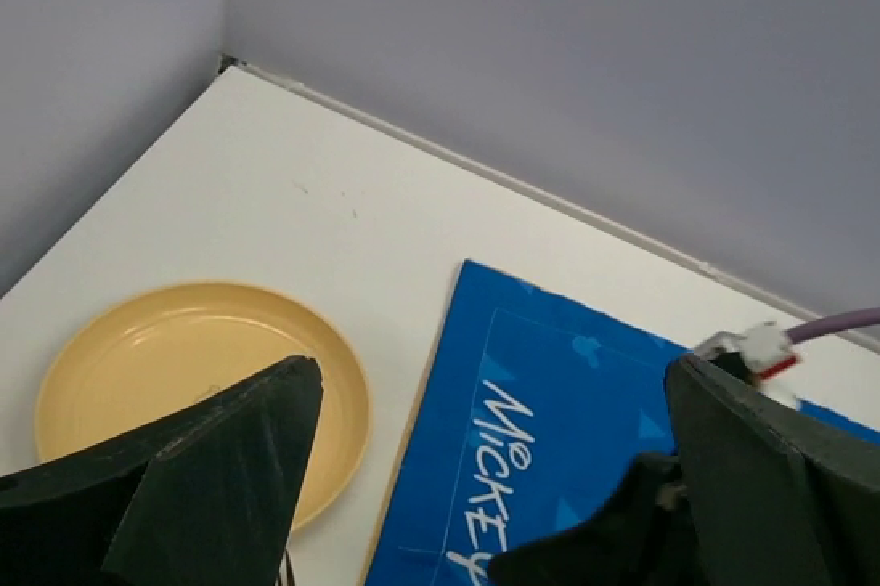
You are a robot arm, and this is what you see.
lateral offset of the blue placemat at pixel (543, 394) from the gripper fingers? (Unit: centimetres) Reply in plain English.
The left-right offset of the blue placemat at pixel (543, 394) with respect to the end effector is 2.8 centimetres to the right.
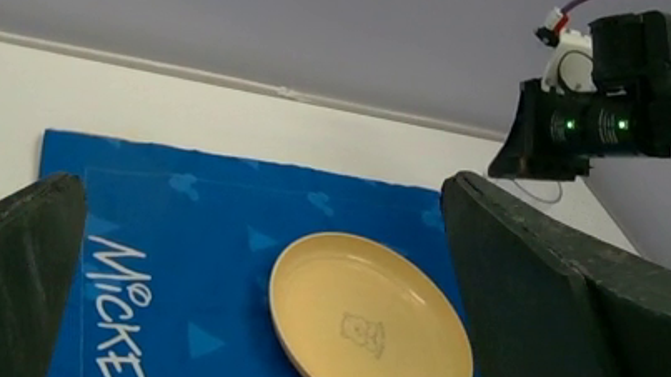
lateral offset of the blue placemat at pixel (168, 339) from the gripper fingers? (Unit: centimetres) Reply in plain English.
The left-right offset of the blue placemat at pixel (168, 339) with respect to the end effector is 8.8 centimetres to the left.
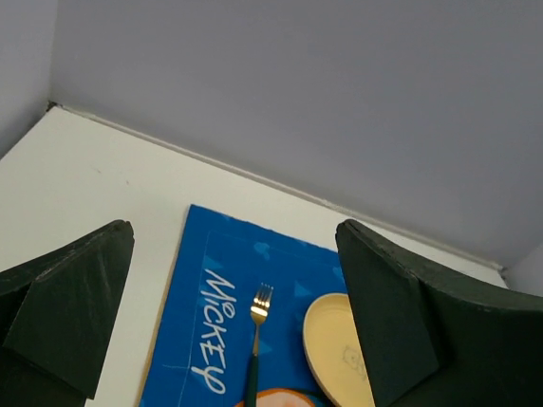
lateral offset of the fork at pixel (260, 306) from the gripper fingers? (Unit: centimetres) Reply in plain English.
The left-right offset of the fork at pixel (260, 306) with respect to the end effector is 2.2 centimetres to the right.
